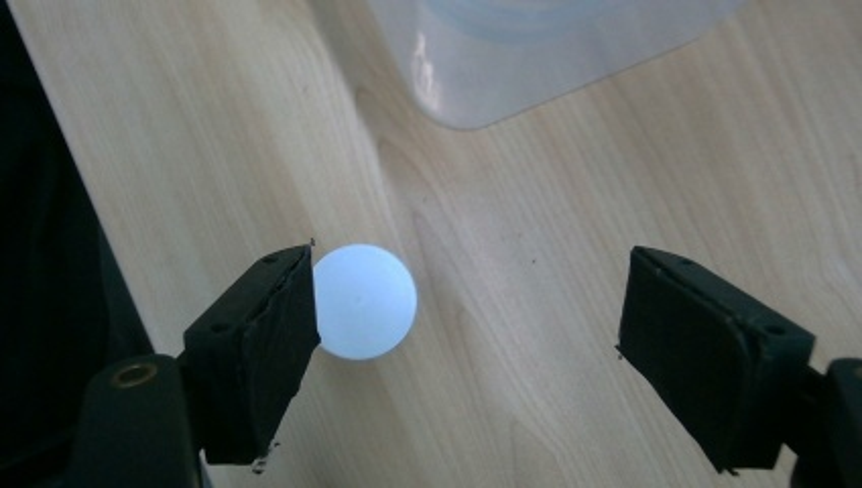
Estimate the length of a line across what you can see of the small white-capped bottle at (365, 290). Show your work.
Real size ≈ 3.9 cm
Endpoints: (365, 245), (365, 358)
Size in the image = 358 − 245 = 113 px
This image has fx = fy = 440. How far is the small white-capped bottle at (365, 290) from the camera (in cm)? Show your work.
Depth = focal length × real size ÷ size in the image = 440 × 3.9 ÷ 113 = 15.2 cm
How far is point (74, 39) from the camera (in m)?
0.207
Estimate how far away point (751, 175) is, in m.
0.228
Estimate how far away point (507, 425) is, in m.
0.205
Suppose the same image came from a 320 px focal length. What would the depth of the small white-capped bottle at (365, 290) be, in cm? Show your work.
Depth = focal length × real size ÷ size in the image = 320 × 3.9 ÷ 113 = 11.0 cm
